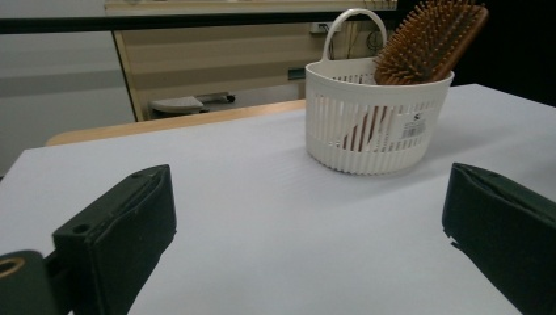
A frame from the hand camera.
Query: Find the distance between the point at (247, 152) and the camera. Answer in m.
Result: Looks like 0.351 m.
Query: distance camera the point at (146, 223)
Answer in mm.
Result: About 73 mm.
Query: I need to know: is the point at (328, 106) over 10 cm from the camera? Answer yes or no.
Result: Yes
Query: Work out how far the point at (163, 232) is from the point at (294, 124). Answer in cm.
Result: I'd say 35.6 cm.
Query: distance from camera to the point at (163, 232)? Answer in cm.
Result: Around 8.2 cm.
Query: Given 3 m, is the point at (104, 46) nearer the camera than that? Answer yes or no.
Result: Yes
